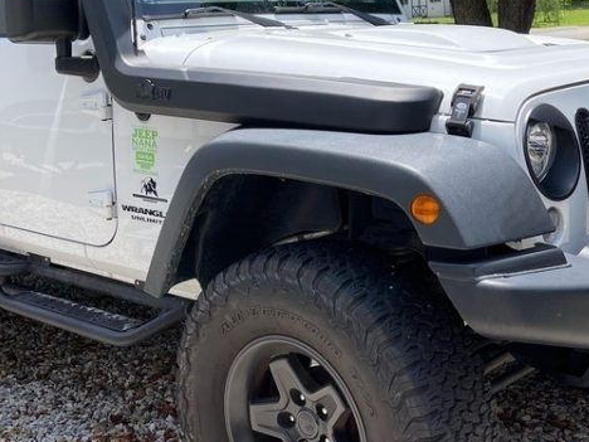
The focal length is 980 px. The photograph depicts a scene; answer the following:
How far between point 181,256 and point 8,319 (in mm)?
2571

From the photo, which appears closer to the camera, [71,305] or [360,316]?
[360,316]

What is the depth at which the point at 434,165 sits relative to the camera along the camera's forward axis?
97.9 inches

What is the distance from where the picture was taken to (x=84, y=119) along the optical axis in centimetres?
352

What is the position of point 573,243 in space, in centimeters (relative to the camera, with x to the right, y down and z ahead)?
(78, 6, 277)

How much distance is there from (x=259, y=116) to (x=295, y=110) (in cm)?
13

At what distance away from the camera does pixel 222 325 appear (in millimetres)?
2920

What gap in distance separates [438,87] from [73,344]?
2911 millimetres

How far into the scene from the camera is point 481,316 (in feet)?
8.14

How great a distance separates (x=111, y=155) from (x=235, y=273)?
2.74 ft

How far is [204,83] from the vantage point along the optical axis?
9.79ft

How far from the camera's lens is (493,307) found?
2.46 m

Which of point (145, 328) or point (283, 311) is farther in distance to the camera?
point (145, 328)

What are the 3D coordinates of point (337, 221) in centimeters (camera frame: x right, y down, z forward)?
(14, 0, 312)

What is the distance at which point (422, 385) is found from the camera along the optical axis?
255 centimetres

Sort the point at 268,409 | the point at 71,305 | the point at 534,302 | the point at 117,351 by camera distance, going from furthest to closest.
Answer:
the point at 117,351
the point at 71,305
the point at 268,409
the point at 534,302

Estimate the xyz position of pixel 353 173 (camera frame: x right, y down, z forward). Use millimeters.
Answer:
(154, -126, 2574)

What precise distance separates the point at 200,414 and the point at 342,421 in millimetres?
470

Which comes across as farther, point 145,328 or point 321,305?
point 145,328

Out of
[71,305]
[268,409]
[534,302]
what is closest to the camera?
[534,302]

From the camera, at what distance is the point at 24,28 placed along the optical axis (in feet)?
10.5

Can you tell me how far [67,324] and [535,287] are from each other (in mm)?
1817

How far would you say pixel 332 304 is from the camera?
264 cm
